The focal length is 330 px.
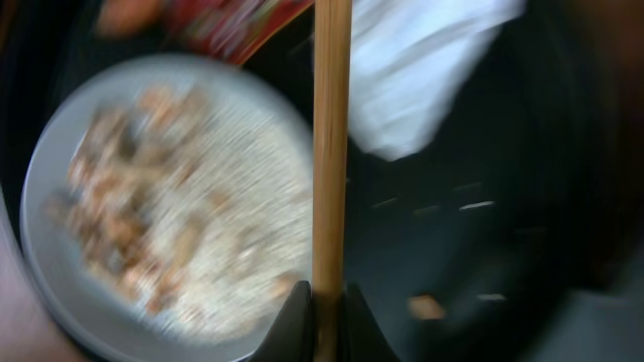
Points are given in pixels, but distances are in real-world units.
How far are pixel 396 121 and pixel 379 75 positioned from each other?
0.029 meters

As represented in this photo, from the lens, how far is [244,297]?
20.8 cm

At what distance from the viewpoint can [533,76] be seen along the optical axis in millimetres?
198

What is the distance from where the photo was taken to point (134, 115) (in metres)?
0.206

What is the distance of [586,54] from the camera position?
0.194 m

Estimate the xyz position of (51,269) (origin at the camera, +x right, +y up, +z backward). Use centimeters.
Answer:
(-16.9, -5.7, -20.5)

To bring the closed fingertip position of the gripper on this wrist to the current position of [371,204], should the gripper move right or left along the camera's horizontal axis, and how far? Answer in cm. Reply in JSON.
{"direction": "right", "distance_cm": 3.4}

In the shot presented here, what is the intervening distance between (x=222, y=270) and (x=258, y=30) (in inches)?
6.02

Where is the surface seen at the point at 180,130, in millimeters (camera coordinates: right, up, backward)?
(-86, 31, -203)

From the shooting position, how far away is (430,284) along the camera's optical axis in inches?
8.24

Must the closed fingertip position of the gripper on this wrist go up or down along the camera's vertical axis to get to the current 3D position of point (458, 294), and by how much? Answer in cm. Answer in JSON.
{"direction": "down", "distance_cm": 3.9}

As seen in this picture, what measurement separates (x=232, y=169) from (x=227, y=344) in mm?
113

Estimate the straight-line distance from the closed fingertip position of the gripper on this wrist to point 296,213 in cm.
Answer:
10.9

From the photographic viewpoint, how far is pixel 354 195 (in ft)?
0.685

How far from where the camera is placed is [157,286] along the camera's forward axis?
20.5 centimetres

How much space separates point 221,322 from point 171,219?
74mm

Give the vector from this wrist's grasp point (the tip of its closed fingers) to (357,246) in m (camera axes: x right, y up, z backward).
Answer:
(0.025, -0.009, -0.116)

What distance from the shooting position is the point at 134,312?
8.39 inches

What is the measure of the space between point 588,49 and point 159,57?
265mm

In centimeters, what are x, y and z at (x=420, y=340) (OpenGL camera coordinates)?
(6.6, -10.5, -21.1)

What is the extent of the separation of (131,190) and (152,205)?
0.056 ft

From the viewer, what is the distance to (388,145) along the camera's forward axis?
0.667 ft
